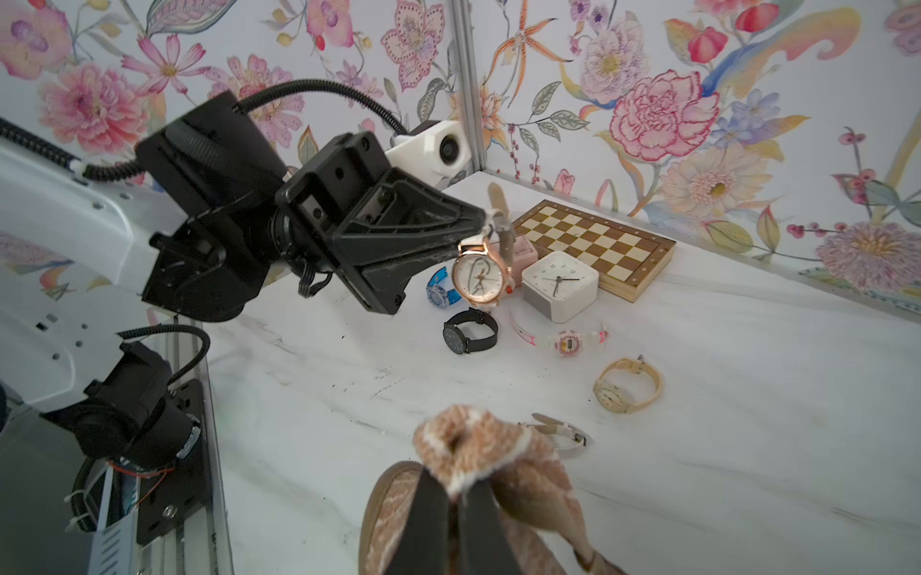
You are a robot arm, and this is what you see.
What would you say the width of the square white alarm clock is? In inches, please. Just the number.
3.7
